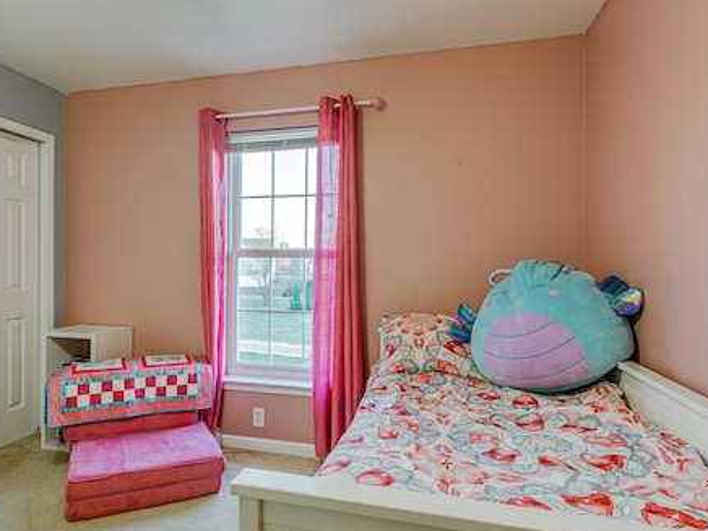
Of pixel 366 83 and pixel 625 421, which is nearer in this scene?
pixel 625 421

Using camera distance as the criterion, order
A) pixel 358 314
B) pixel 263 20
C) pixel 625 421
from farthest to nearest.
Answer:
1. pixel 358 314
2. pixel 263 20
3. pixel 625 421

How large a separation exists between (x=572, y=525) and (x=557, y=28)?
2.46 meters

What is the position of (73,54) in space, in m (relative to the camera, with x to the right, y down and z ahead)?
(-1.62, -1.22, 2.43)

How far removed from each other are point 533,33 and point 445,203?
3.15 feet

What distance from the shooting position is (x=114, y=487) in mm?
1954

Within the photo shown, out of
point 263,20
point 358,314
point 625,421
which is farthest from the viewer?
point 358,314

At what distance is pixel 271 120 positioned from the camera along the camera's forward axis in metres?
2.78

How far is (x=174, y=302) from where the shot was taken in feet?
9.47

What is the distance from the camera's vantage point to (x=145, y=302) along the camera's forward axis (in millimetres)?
2914

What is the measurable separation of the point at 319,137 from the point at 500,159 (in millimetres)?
1004

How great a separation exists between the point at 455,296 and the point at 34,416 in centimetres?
285

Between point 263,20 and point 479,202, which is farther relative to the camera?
point 479,202

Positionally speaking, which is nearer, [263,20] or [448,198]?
[263,20]

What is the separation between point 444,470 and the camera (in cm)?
120

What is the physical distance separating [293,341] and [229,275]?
0.59 metres

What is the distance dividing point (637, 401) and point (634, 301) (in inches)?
14.7

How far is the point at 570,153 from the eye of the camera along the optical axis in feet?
8.49

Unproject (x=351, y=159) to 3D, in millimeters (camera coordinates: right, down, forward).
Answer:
(-30, -598, 2616)

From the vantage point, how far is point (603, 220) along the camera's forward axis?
7.54ft

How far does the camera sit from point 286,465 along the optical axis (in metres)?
2.64

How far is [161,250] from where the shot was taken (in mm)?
2893

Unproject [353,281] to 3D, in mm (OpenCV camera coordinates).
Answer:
(-21, 92, 2609)
